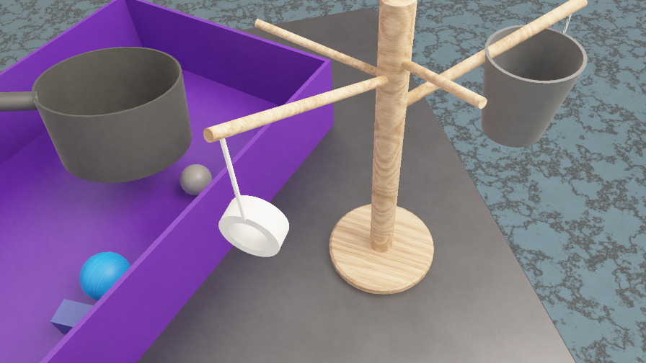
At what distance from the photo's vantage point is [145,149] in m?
0.592

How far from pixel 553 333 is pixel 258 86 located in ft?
1.777

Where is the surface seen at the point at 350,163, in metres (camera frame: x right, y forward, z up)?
(0.039, 0.733, 0.025)

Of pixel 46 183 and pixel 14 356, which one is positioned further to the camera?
pixel 46 183

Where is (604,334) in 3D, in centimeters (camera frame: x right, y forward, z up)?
(71.6, 129.3, -39.0)

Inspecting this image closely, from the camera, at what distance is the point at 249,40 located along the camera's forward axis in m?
0.748

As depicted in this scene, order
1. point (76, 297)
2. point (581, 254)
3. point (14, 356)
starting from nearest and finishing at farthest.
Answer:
1. point (14, 356)
2. point (76, 297)
3. point (581, 254)

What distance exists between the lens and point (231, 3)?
2424mm

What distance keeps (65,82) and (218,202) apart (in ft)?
0.877

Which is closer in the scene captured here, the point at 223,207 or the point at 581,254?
the point at 223,207

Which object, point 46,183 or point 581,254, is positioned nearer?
point 46,183

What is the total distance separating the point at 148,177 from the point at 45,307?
21.6 centimetres

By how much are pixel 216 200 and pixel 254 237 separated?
0.204 metres

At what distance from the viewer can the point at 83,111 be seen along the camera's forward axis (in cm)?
68.7

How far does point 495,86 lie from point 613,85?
1777mm

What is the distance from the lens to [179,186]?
71.6cm

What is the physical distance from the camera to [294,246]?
0.645m

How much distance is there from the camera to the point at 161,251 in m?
0.520

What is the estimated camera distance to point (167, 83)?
2.251 ft

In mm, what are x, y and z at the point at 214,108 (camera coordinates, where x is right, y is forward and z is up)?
(-175, 821, 118)

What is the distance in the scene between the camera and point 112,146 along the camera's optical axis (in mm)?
572

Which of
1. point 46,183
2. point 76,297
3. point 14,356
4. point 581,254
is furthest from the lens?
point 581,254

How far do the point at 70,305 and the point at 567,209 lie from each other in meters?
1.425
